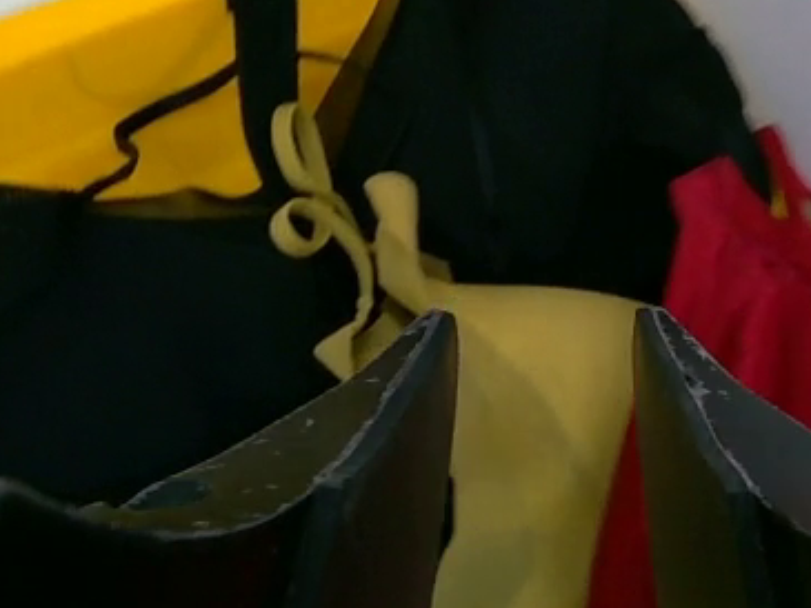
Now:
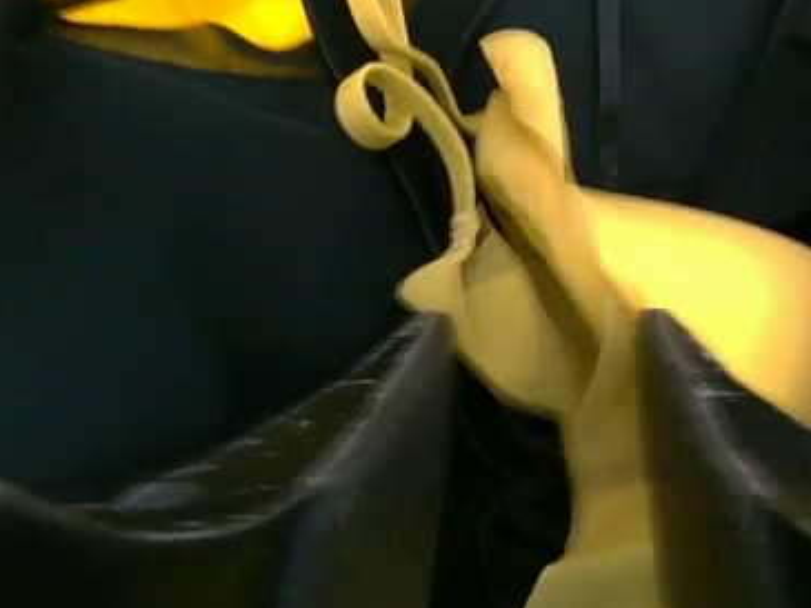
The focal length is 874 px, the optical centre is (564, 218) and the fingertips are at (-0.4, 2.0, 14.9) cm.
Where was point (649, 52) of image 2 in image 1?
[515, 165]
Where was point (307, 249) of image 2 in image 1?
[258, 328]
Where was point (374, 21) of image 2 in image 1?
[295, 172]
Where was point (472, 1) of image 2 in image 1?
[380, 144]
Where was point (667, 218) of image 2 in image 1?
[497, 294]
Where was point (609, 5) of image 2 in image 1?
[480, 137]
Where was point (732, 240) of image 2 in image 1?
[546, 304]
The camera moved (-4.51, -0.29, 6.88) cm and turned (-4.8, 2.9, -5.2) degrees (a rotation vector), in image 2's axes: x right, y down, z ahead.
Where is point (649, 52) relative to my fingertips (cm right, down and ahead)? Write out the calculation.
Match in image 1: (515, 165)
Lens distortion: small
With the camera's turn undone = (515, 165) rotated by (4.8, -2.9, 5.2) degrees = (478, 84)
Disparity in x = 478 − 649 = -171 px
Pixels from centre = 478 − 564 = -86 px
Depth = (focal length × move right − pixels from centre × move ahead) ÷ disparity = (874 × (-4.51) − (-86) × 6.88) ÷ (-171) = (-3941.74 − (-591.68)) ÷ (-171) = -3350.06 ÷ (-171) = 19.6 cm
Right of the camera = (x − centre x) × depth ÷ focal length = (649 − 564) × 19.6 ÷ 874 = 1.9 cm
Down from the camera = (y − centre y) × depth ÷ focal length = (52 − 218) × 19.6 ÷ 874 = -3.7 cm
Offset = (right, down, depth) − fingertips = (1.9, -3.7, 19.6) − (-0.4, 2.0, 14.9) = (2.3, -5.7, 4.7) cm
Between the fingers? no
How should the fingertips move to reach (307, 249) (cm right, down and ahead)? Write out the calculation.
Match in image 1: (258, 328)
Lens distortion: small
With the camera's turn undone = (258, 328) rotated by (4.8, -2.9, 5.2) degrees = (204, 225)
Disparity in x = 204 − 307 = -103 px
Pixels from centre = 204 − 564 = -360 px
Depth = (focal length × move right − pixels from centre × move ahead) ÷ disparity = (874 × (-4.51) − (-360) × 6.88) ÷ (-103) = (-3941.74 − (-2476.8)) ÷ (-103) = -1464.94 ÷ (-103) = 14.2 cm
Right of the camera = (x − centre x) × depth ÷ focal length = (307 − 564) × 14.2 ÷ 874 = -4.2 cm
Down from the camera = (y − centre y) × depth ÷ focal length = (249 − 218) × 14.2 ÷ 874 = 0.5 cm
Offset = (right, down, depth) − fingertips = (-4.2, 0.5, 14.2) − (-0.4, 2.0, 14.9) = (-3.8, -1.5, -0.7) cm
Between the fingers? maybe
